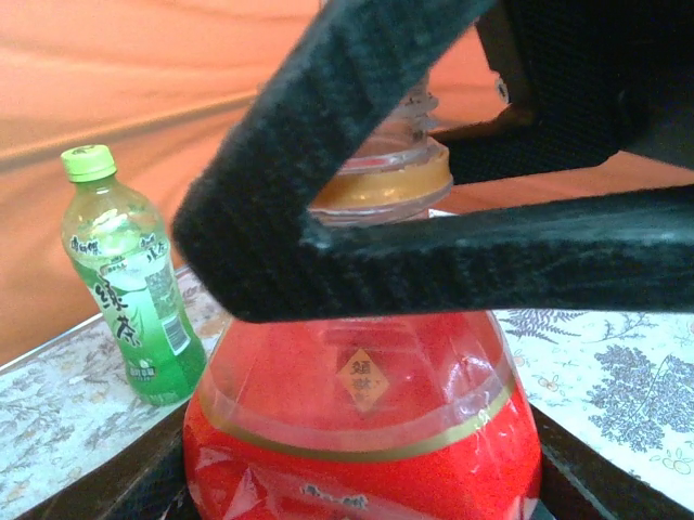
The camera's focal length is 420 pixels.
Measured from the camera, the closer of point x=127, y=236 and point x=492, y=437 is point x=492, y=437.
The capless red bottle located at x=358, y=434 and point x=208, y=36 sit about 61 cm from each other.
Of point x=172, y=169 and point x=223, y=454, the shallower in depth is point x=223, y=454.
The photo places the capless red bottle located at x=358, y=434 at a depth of 6 cm.
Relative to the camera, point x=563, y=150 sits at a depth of 9 cm.
